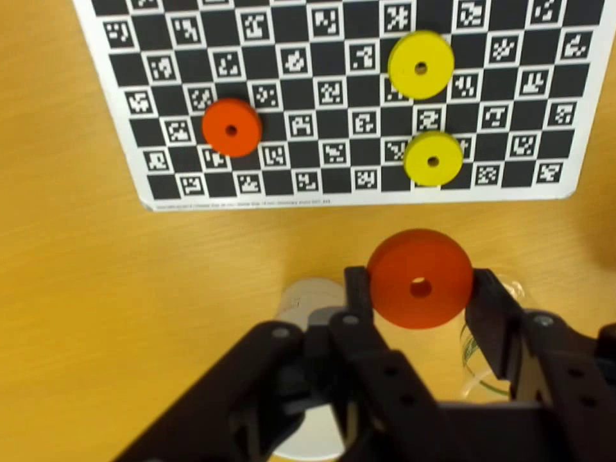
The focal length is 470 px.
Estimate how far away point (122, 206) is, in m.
0.35
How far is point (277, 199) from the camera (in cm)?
32.8
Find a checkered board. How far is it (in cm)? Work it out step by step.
Position in the image: (290, 55)
Endpoints: (109, 105), (596, 105)
Span in pixels = 596 - 109 = 487 px
Actual span ≈ 29.9 cm
Depth = focal length * actual span / span in pixels = 470 * 29.9 / 487 = 28.9 cm
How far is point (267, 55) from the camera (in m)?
0.27
